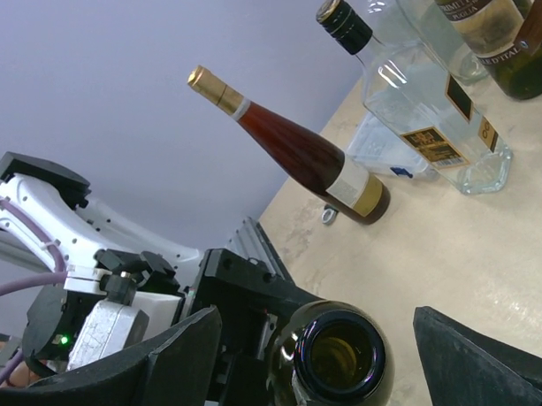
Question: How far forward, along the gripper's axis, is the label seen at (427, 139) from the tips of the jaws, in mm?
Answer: I'd say 266 mm.

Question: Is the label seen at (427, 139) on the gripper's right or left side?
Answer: Looks like right.

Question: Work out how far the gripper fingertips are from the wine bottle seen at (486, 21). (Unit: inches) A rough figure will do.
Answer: 16 in, roughly.

